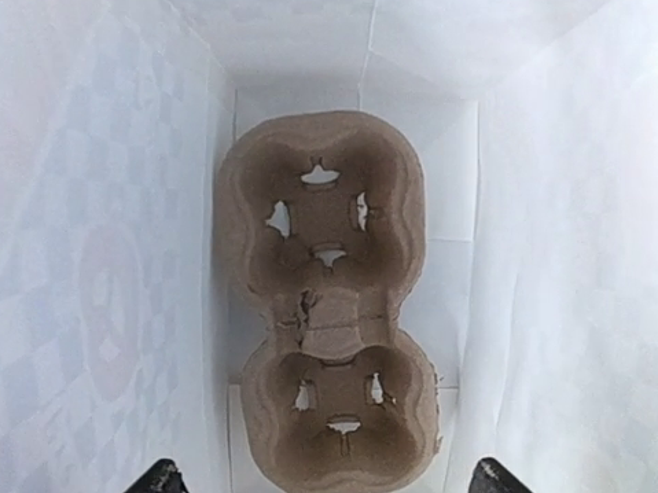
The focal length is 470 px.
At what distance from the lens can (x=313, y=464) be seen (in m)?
0.255

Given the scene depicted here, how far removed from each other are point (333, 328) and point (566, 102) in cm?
15.5

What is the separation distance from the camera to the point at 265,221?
25.8 cm

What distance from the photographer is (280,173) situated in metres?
0.260

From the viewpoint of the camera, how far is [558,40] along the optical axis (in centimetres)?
16.0

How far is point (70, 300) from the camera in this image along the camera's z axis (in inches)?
4.11

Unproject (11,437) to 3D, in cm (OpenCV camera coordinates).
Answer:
(-6.6, 4.0, 7.6)

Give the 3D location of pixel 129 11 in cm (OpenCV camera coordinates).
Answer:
(-6.0, -7.1, 12.0)

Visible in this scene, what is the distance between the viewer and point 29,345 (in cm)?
8.6

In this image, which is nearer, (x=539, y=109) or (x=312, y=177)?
(x=539, y=109)

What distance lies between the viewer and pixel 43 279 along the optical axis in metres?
0.092

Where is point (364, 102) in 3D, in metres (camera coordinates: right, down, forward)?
(0.022, -0.088, 0.274)

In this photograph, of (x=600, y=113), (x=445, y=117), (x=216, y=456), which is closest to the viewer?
(x=600, y=113)

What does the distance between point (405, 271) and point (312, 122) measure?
8.9 cm

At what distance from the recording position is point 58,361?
9.7 cm

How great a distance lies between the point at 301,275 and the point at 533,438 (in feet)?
0.493

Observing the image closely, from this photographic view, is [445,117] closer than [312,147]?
No

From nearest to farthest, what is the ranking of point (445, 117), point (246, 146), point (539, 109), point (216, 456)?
point (539, 109) → point (246, 146) → point (216, 456) → point (445, 117)

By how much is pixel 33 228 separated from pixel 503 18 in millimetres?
165

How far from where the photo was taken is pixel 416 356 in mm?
240

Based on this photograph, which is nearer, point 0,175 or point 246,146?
point 0,175

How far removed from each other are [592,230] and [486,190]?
0.409 ft

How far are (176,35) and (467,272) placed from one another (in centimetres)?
21.4
